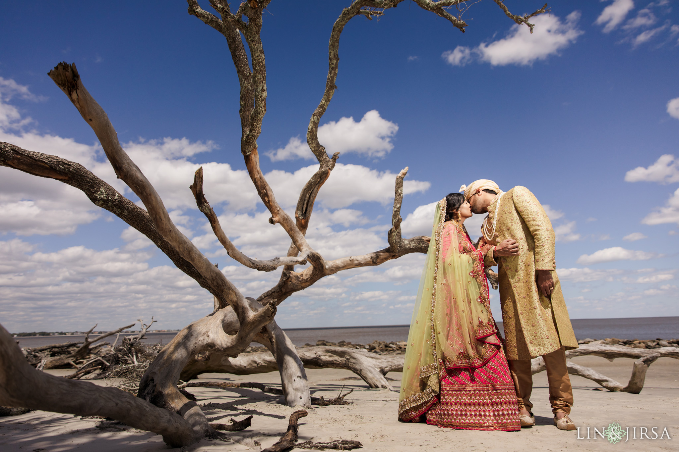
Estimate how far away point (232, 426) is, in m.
3.232
